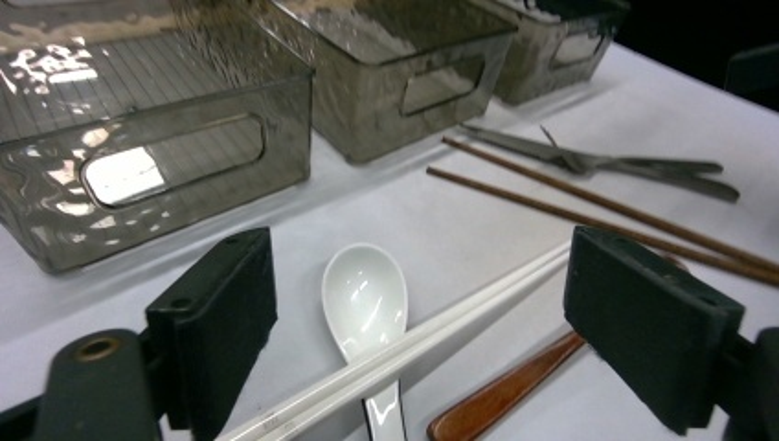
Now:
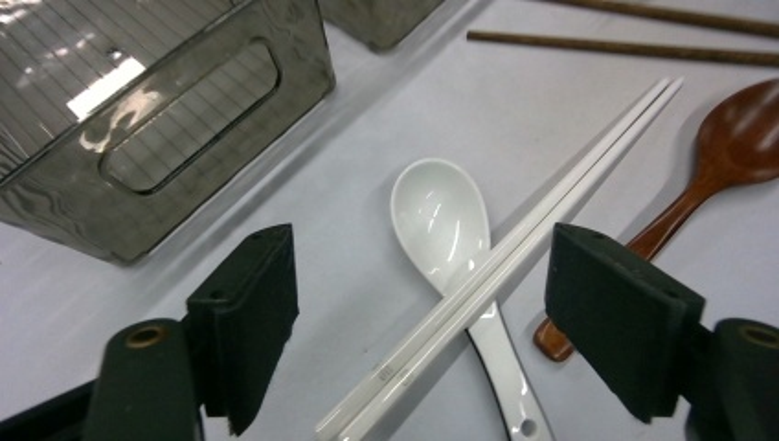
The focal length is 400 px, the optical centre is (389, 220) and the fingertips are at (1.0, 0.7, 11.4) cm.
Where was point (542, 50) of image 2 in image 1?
[485, 194]
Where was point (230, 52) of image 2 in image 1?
[229, 118]
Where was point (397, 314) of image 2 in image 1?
[302, 378]
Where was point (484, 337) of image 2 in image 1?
[379, 414]
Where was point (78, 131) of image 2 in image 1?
[82, 128]
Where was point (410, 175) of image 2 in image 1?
[349, 253]
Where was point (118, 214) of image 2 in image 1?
[73, 218]
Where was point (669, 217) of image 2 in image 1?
[563, 346]
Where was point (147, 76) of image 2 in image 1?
[156, 109]
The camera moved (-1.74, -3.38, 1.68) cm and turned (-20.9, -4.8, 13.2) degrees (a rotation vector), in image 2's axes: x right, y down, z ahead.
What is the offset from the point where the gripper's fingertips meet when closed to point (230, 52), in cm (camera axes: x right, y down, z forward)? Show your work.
Match in image 1: (229, 118)
Lens distortion: small
Corrected for the turn = (229, 118) rotated by (20.9, 4.8, -13.2) degrees = (206, -9)
Parallax in y = -9 - 52 = -61 px
Pixels from centre = -9 - 220 = -229 px
Depth = (focal length * move down - pixels from centre * move ahead) / parallax = (400 * (-3.38) - (-229) * 1.68) / (-61) = (-1352 - (-384.72)) / (-61) = -967.28 / (-61) = 15.9 cm
Right of the camera = (x - centre x) * depth / focal length = (230 - 389) * 15.9 / 400 = -6.3 cm
Down from the camera = (y - centre y) * depth / focal length = (52 - 220) * 15.9 / 400 = -6.7 cm
Offset = (right, down, depth) - fingertips = (-6.3, -6.7, 15.9) - (1.0, 0.7, 11.4) = (-7.3, -7.4, 4.5) cm
If I closed now, would that point be between the fingertips? no
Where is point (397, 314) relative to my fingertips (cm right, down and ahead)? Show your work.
Match in image 1: (302, 378)
Lens distortion: small
Corrected for the turn = (302, 378) rotated by (20.9, 4.8, -13.2) degrees = (361, 235)
Parallax in y = 235 - 314 = -79 px
Pixels from centre = 235 - 220 = 15 px
Depth = (focal length * move down - pixels from centre * move ahead) / parallax = (400 * (-3.38) - 15 * 1.68) / (-79) = (-1352 - 25.2) / (-79) = -1377.2 / (-79) = 17.4 cm
Right of the camera = (x - centre x) * depth / focal length = (397 - 389) * 17.4 / 400 = 0.3 cm
Down from the camera = (y - centre y) * depth / focal length = (314 - 220) * 17.4 / 400 = 4.1 cm
Offset = (right, down, depth) - fingertips = (0.3, 4.1, 17.4) - (1.0, 0.7, 11.4) = (-0.7, 3.4, 6.0) cm
If I closed now, would that point be between the fingertips? no
